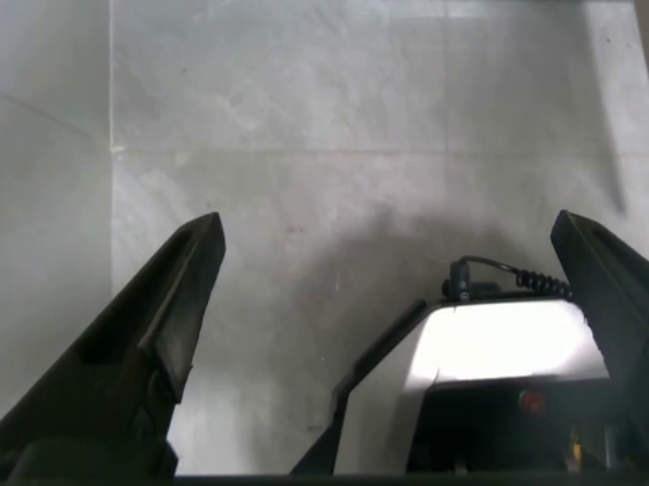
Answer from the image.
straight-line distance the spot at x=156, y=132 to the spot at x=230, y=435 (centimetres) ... 51.1
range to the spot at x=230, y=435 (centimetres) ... 74.3
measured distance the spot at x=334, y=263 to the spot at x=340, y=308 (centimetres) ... 7.5
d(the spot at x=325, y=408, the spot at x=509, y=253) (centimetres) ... 40.8
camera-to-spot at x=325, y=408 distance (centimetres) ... 74.0
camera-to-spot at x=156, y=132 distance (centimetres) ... 73.5
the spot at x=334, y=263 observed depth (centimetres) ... 73.6
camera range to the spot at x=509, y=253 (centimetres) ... 73.5
